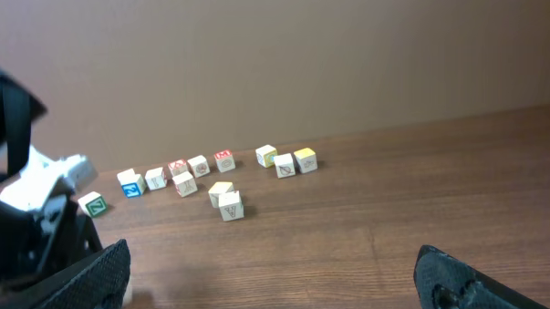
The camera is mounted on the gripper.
At what distance from the camera does the spot at (x=122, y=214) appear? Answer in cm. Answer in a sentence.
Answer:
From the lens, the spot at (x=122, y=214) is about 49.8 cm away.
how far away is the spot at (x=66, y=52) from the camera in this shot
Answer in cm. Answer in a sentence.
Answer:
From where the picture was taken, the spot at (x=66, y=52) is about 57.4 cm away.
If I'm looking through this camera, how far away is the spot at (x=104, y=27)? Answer in cm. Answer in a sentence.
Answer:
The distance from the camera to the spot at (x=104, y=27) comes out to 55.0 cm.
Which is further into the scene, the spot at (x=275, y=221) or the spot at (x=402, y=76)? Answer in a sentence.
Answer:
For the spot at (x=275, y=221) versus the spot at (x=402, y=76), the deeper object is the spot at (x=402, y=76).
Could you estimate how far the spot at (x=154, y=180) is from the camera? Answer in cm. Answer in a sentence.
Answer:
The spot at (x=154, y=180) lies at roughly 55.0 cm from the camera.
Camera distance of the spot at (x=451, y=117)? Answer in cm. Answer in a sentence.
Answer:
The distance from the camera to the spot at (x=451, y=117) is 59.7 cm.
Between the spot at (x=66, y=52) and the spot at (x=122, y=214), what's the distance? Answer in cm. Answer in a sentence.
Answer:
The direct distance between the spot at (x=66, y=52) and the spot at (x=122, y=214) works out to 35.0 cm.
